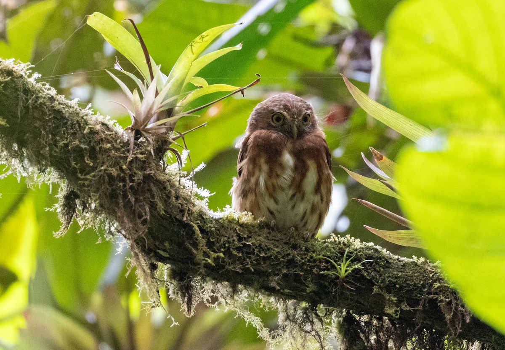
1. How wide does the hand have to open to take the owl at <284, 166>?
10.1cm
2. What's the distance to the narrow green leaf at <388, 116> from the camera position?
57.5cm
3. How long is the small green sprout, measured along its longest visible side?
5.0cm
